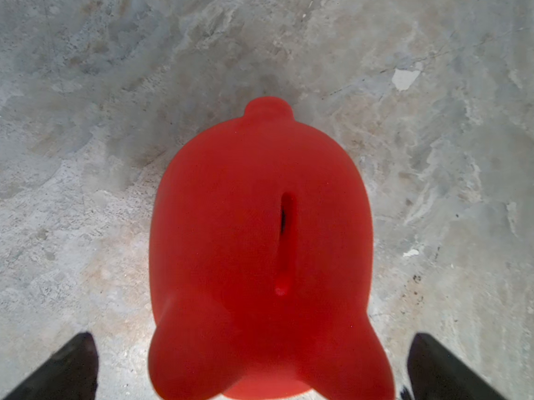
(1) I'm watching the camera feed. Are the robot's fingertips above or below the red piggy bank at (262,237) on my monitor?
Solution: below
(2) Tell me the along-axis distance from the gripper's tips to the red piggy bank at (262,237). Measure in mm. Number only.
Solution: 24
